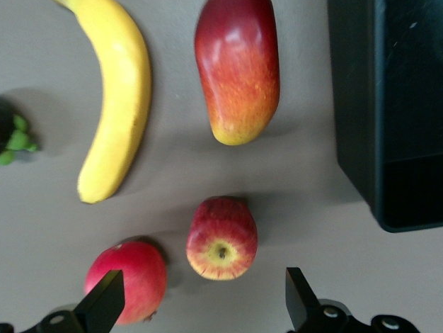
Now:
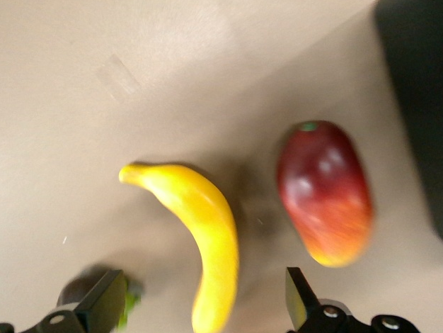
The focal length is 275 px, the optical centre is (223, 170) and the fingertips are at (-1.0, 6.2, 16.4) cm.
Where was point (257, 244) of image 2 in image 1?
[170, 119]
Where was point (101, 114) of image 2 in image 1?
out of view
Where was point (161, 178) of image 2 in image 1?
out of view
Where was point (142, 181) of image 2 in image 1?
out of view
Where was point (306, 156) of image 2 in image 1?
[225, 15]
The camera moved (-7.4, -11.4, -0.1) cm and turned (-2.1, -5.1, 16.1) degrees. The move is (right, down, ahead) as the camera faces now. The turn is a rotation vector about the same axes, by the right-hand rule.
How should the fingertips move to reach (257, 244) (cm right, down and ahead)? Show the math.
In image 1: (170, 119)
Lens distortion: small
Corrected for the turn = (170, 119) rotated by (2.1, 5.1, -16.1) degrees = (181, 123)
Parallax in y = 123 - 244 = -121 px
Pixels from centre = 123 - 170 = -47 px
Depth = (focal length * move down - pixels from centre * move ahead) / parallax = (275 * (-11.4) - (-47) * (-0.1)) / (-121) = (-3135 - 4.7) / (-121) = -3139.7 / (-121) = 25.9 cm
Right of the camera = (x - centre x) * depth / focal length = (257 - 223) * 25.9 / 275 = 3.2 cm
Down from the camera = (y - centre y) * depth / focal length = (244 - 170) * 25.9 / 275 = 7.0 cm
Offset = (right, down, depth) - fingertips = (3.2, 7.0, 25.9) - (-1.0, 6.2, 16.4) = (4.2, 0.8, 9.5) cm
Between the fingers? no
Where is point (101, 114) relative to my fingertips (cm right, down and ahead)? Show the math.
In image 1: out of view, so can't triangulate
Depth by eye ~ 21.7 cm
Right of the camera = (x - centre x) * depth / focal length = (101 - 223) * 21.7 / 275 = -9.6 cm
Down from the camera = (y - centre y) * depth / focal length = (114 - 170) * 21.7 / 275 = -4.4 cm
Offset = (right, down, depth) - fingertips = (-9.6, -4.4, 21.7) - (-1.0, 6.2, 16.4) = (-8.6, -10.6, 5.3) cm
Between the fingers? no
